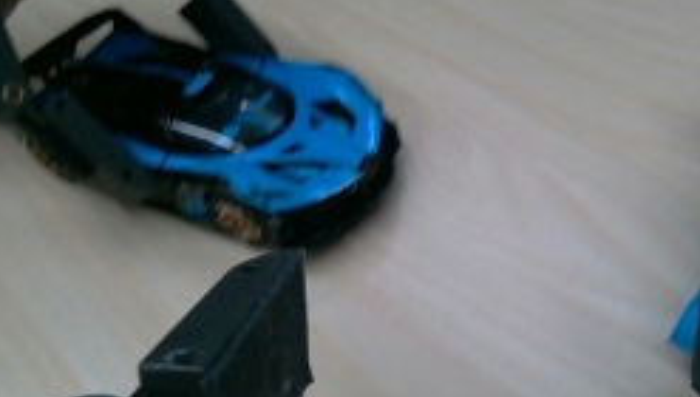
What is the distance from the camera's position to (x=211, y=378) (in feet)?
0.218

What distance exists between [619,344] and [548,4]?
0.593ft

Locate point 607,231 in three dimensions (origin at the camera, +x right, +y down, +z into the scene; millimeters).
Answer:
(83, 10, 188)

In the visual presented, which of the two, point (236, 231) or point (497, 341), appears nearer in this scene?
point (497, 341)

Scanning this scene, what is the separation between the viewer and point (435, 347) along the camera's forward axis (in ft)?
0.564

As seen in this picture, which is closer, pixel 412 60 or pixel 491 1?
pixel 412 60

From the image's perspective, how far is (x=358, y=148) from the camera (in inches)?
7.94

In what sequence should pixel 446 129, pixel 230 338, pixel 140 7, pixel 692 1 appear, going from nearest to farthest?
1. pixel 230 338
2. pixel 446 129
3. pixel 692 1
4. pixel 140 7

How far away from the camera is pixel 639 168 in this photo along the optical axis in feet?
0.668

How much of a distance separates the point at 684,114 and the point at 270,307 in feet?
0.643

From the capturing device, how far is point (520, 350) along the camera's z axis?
0.544 ft

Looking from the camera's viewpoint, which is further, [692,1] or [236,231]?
[692,1]

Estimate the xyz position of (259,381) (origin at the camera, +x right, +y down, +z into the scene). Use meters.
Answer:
(-0.011, 0.023, 0.079)

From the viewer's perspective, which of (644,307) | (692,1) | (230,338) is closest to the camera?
(230,338)

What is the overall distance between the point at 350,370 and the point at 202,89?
4.54 inches

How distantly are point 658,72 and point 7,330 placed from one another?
0.250m

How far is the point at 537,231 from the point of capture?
7.62 inches

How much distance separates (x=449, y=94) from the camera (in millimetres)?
249

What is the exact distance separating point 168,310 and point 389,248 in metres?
0.071

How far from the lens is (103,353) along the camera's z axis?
0.632 feet

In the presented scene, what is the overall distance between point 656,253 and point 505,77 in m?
0.102

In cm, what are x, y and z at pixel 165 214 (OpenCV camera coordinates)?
(-6.4, 0.6, 23.0)

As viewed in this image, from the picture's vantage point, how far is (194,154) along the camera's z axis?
0.209 m
